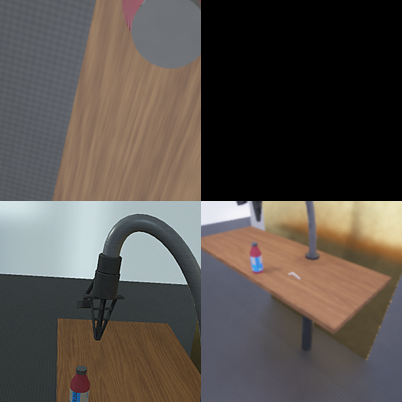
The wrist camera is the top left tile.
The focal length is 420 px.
pixel (65, 91) vs the bottle at (175, 11), which is further away
Tell me briefly.
Looking at pixel (65, 91) and the bottle at (175, 11), the one further back is pixel (65, 91).
Checking: how far is pixel (41, 155) from my camera right now, in centimeters? Roughly is fine. Tell me briefly.
The estimated depth of pixel (41, 155) from the camera is 151 centimeters.
Is pixel (4, 54) more remote from the camera than pixel (172, 75)?
Yes
Measure the straight-line distance from pixel (172, 75) to the bottle at (175, 11). Answer in centimeters. Roughly is fine. Tell me briefly.
Measured point to point, pixel (172, 75) and the bottle at (175, 11) are 18 centimeters apart.
Depth of pixel (189, 38) from the viewer, in centimeters? Roughly is fine. Tell me briefly.
In this image, the depth of pixel (189, 38) is roughly 16 centimeters.
Pixel (189, 38) is how far from pixel (4, 54), in centimeters? Roughly is fine. Tell me briefly.
A string stretched from pixel (4, 54) to pixel (189, 38) would measure 127 centimeters.
